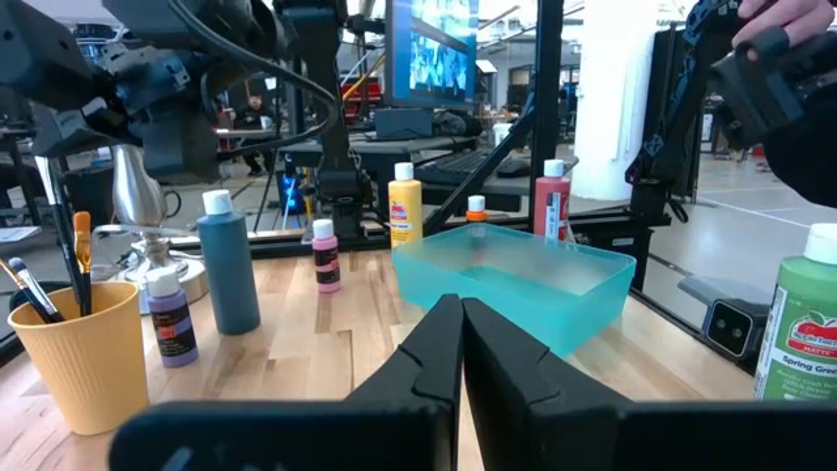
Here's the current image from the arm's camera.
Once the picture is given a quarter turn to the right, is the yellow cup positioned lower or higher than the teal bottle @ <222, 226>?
Higher.
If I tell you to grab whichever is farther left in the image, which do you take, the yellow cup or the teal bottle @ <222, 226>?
The yellow cup.
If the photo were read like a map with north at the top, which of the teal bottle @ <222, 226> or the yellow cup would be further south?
The yellow cup.
